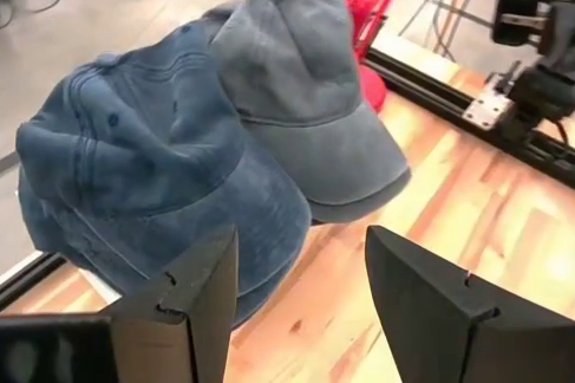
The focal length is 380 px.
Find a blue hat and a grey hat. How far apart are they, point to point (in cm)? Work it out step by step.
Blue hat: pixel (148, 170), depth ≈ 24.8 cm
Grey hat: pixel (280, 32), depth ≈ 26.5 cm
Offset in the image plane ≈ 12.9 cm
Depth offset = 26.5 - 24.8 = 1.7 cm
Total distance = √(offset in the image plane² + depth offset²) = √(12.9² + 1.7²) = 13.0 cm
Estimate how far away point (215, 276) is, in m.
0.08
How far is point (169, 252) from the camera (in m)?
0.25
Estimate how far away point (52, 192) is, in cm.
25.4
